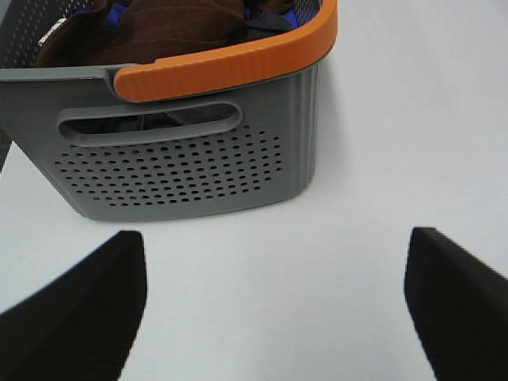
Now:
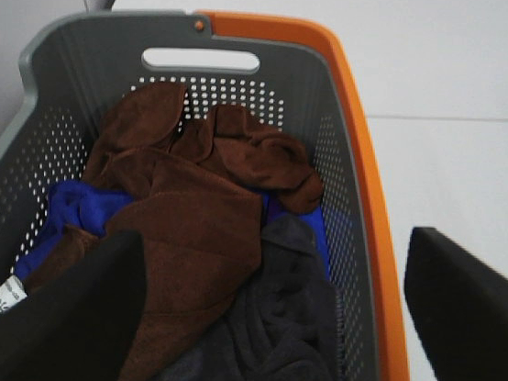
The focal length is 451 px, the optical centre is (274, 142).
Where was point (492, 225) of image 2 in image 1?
[442, 18]
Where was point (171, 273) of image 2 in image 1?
[173, 21]
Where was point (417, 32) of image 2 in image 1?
out of view
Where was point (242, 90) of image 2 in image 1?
out of view
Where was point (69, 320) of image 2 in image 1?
on the gripper
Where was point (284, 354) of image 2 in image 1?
hidden
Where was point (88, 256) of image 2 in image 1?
on the gripper
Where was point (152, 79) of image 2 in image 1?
out of view
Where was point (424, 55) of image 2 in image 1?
out of view
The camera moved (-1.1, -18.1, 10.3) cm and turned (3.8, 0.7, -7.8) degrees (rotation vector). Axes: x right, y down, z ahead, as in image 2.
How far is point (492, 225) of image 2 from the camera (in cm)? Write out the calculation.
In image 1: (442, 18)
Lens distortion: small
With the camera's turn undone = (442, 18) rotated by (-3.8, -0.7, 7.8) degrees = (446, 73)
Disparity in y = 73 - 225 = -152 px
Pixels from centre = 73 - 142 = -69 px
Depth = (focal length * move down - pixels from centre * move ahead) / disparity = (451 * (-18.1) - (-69) * 10.3) / (-152) = (-8163.1 - (-710.7)) / (-152) = -7452.4 / (-152) = 49.0 cm
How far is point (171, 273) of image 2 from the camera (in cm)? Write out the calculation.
In image 1: (173, 21)
Lens distortion: small
With the camera's turn undone = (173, 21) rotated by (-3.8, -0.7, 7.8) degrees = (184, 40)
Disparity in y = 40 - 273 = -233 px
Pixels from centre = 40 - 142 = -102 px
Depth = (focal length * move down - pixels from centre * move ahead) / disparity = (451 * (-18.1) - (-102) * 10.3) / (-233) = (-8163.1 - (-1050.6)) / (-233) = -7112.5 / (-233) = 30.5 cm
